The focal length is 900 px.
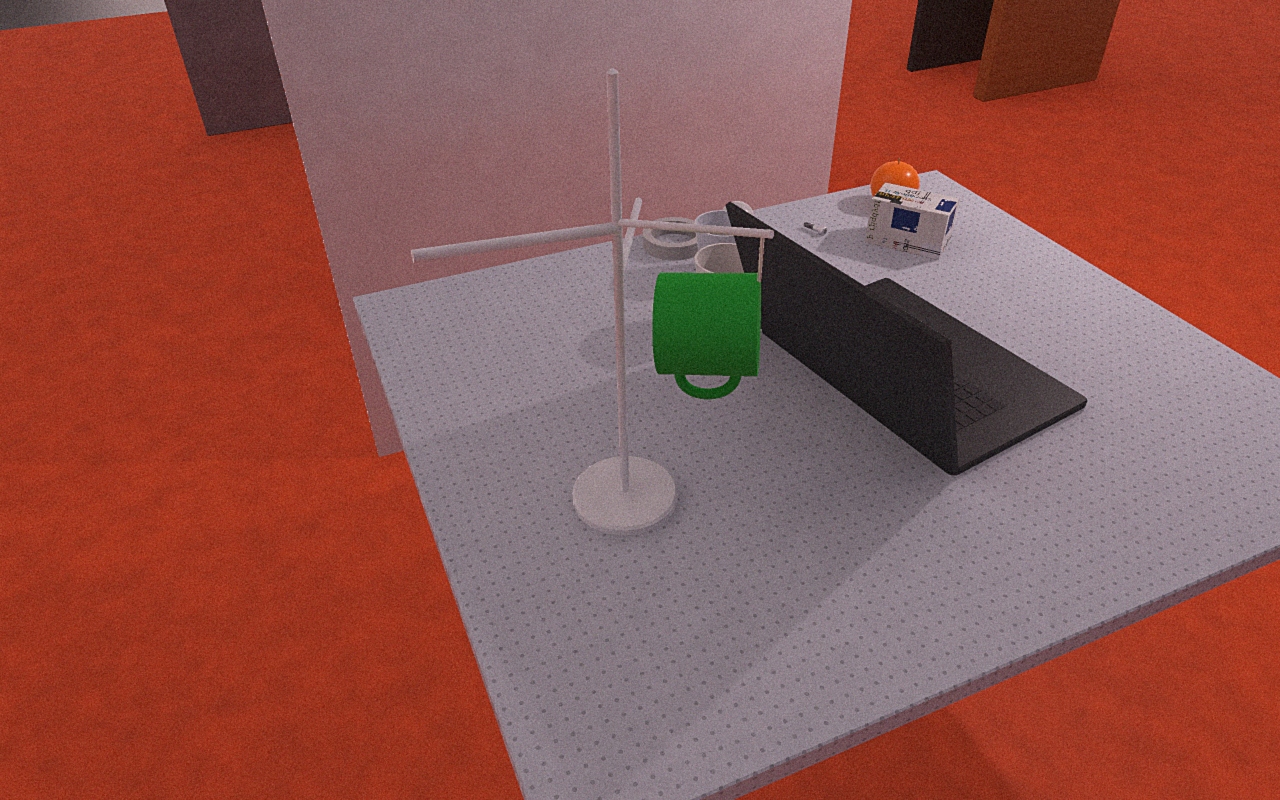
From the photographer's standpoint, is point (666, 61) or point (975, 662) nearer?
point (975, 662)

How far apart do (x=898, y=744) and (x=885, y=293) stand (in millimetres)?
716

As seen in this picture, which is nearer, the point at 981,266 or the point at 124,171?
the point at 981,266

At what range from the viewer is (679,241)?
1.491m

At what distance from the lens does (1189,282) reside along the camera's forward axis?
2.526 meters

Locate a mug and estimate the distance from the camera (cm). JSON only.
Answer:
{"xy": [707, 328], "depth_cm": 73.4}

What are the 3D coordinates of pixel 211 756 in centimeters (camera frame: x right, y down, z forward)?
(-68.2, 56.7, 144.0)

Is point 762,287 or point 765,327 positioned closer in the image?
point 762,287

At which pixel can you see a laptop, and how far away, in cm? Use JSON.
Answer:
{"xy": [901, 356], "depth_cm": 96.9}

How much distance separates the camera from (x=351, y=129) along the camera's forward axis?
1.567 metres

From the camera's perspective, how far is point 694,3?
1.686 meters

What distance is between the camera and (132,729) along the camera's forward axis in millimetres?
1479

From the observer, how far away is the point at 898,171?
5.007 feet

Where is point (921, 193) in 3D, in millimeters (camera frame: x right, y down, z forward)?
(449, -330, 1444)

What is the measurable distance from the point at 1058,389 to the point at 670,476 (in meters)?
0.522

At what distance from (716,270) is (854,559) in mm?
510

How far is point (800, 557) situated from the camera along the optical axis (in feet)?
3.124

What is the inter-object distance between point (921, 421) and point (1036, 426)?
0.579 ft

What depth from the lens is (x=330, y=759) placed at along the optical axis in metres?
1.434
